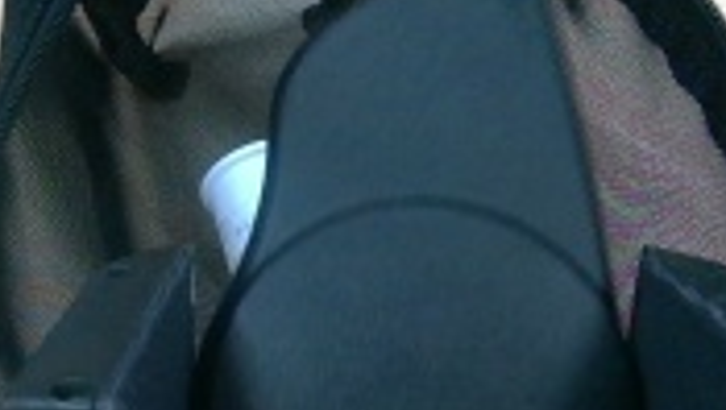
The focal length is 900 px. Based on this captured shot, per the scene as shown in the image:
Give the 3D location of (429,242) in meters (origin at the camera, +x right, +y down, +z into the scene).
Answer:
(0.007, 0.004, 0.097)

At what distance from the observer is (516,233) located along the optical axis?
98 millimetres

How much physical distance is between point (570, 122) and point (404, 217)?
0.026 metres

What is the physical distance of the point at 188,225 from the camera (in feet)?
0.619

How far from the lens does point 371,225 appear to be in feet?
0.318

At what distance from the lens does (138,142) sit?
0.198 meters

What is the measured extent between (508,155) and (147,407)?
0.049 metres

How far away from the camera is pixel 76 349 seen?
0.253 feet

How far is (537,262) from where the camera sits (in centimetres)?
9.7

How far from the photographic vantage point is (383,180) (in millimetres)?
99

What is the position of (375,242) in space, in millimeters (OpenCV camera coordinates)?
(1, 4, 96)

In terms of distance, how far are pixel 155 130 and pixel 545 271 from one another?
124 millimetres

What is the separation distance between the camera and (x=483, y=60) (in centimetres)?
11.2

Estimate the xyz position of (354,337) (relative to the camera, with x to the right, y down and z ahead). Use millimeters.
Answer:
(-1, 14, 93)

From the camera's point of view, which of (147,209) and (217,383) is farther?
(147,209)

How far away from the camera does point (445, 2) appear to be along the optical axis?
0.117 m

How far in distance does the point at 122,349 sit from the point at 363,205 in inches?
1.26

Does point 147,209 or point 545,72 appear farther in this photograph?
point 147,209

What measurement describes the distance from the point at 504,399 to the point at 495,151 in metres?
0.028
